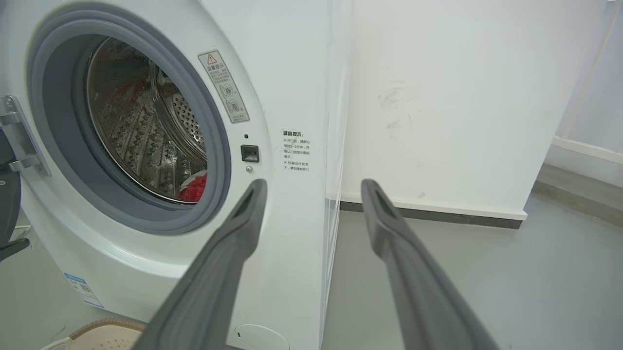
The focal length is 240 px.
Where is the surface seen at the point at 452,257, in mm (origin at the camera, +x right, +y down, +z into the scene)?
(469, 280, 774)

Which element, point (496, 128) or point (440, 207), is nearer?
point (496, 128)

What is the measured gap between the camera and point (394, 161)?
34.73 inches

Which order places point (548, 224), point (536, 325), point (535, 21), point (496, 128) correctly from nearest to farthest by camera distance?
point (536, 325)
point (535, 21)
point (496, 128)
point (548, 224)

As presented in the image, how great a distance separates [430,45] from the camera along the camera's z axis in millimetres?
713

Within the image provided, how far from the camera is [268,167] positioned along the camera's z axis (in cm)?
30.3

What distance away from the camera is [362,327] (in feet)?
1.894

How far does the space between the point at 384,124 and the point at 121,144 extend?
2.488 feet

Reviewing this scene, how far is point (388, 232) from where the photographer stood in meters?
0.082

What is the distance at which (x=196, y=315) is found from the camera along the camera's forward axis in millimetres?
58

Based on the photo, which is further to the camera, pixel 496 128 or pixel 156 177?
pixel 496 128

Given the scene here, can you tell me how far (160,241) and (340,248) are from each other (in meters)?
0.560

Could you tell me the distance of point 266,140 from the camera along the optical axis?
29.3 cm

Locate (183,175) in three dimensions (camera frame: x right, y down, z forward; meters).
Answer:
(-0.368, 0.010, 0.696)

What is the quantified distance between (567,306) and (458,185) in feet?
1.443

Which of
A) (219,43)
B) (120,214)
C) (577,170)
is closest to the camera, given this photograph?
(219,43)

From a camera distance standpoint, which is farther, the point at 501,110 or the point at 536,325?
the point at 501,110

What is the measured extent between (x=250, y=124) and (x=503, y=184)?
3.075 ft

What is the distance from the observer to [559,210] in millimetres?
978

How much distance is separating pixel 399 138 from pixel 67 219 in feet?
2.973

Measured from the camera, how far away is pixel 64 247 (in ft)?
1.556

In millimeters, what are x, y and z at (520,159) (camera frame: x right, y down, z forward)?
(712, -42, 790)

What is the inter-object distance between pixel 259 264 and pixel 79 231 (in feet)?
1.228
